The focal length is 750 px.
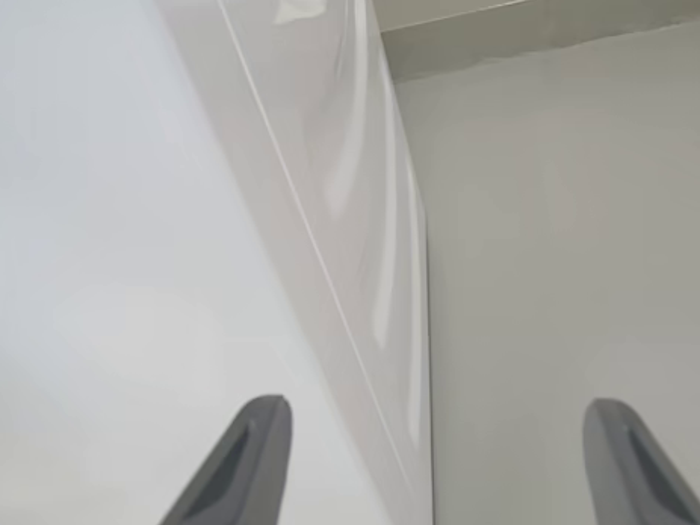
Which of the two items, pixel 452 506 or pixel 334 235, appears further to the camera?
pixel 452 506

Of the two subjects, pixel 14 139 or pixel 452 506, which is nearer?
pixel 14 139

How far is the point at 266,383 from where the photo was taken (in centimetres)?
30.8

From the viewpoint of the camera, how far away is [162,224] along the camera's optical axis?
0.858 ft

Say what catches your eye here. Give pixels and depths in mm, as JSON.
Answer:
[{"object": "white washing machine", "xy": [53, 211], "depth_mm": 260}]

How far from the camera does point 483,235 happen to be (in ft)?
2.459

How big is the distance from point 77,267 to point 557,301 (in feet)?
1.524

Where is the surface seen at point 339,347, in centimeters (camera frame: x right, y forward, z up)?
(-0.5, 33.5, -3.9)

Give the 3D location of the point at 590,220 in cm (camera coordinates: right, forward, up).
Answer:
(23.6, 72.1, 4.1)

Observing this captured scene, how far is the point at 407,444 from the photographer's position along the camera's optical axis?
0.450m

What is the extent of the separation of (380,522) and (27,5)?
27.8 centimetres

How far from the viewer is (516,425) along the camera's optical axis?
0.551 m

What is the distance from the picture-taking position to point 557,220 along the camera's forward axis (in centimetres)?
73.6

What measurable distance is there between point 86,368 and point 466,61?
826mm

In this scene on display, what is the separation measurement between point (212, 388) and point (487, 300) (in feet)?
1.329

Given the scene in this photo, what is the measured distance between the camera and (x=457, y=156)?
884 mm

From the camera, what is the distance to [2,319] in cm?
29.3

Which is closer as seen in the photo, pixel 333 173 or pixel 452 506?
pixel 333 173
